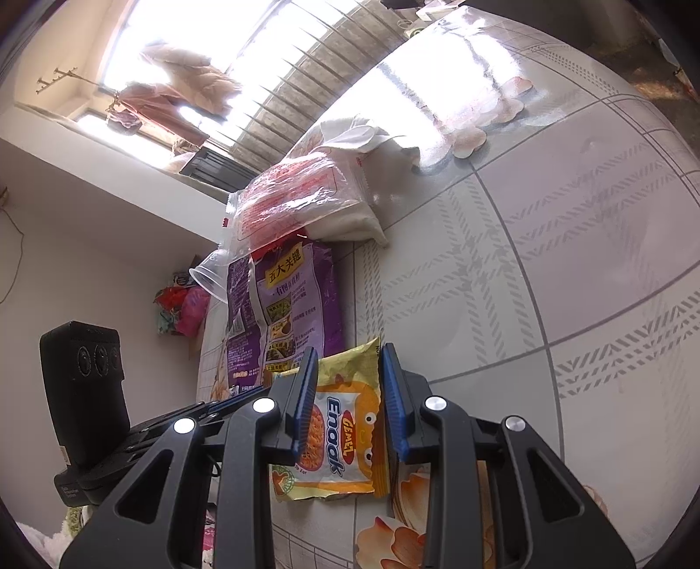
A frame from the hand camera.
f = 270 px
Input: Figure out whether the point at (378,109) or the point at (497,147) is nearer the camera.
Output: point at (497,147)
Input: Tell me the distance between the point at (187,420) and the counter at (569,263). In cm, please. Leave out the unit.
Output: 14.3
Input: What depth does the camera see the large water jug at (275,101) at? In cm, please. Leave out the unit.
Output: Large water jug not found.
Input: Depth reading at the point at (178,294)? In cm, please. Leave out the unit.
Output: 123.8
